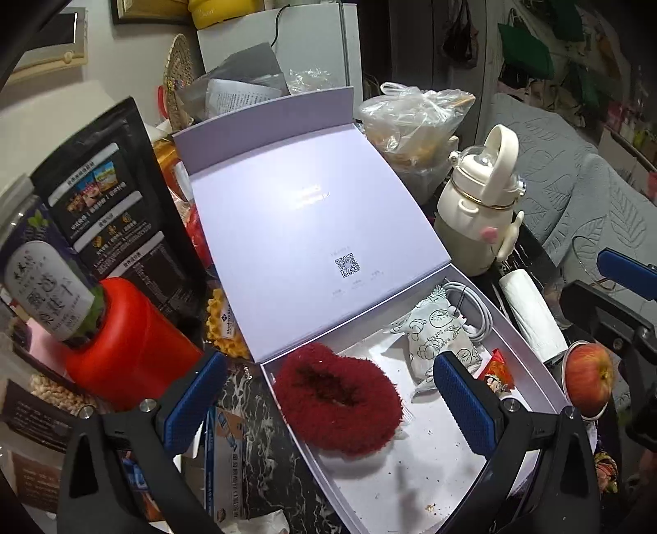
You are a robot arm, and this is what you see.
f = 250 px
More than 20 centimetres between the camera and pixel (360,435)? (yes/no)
no
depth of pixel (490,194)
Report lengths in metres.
0.202 metres
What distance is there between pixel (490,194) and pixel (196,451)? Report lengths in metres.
0.344 metres
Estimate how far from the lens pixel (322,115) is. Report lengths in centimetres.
26.7 centimetres
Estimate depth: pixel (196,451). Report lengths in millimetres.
140 millimetres
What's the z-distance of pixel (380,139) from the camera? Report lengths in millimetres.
290 millimetres
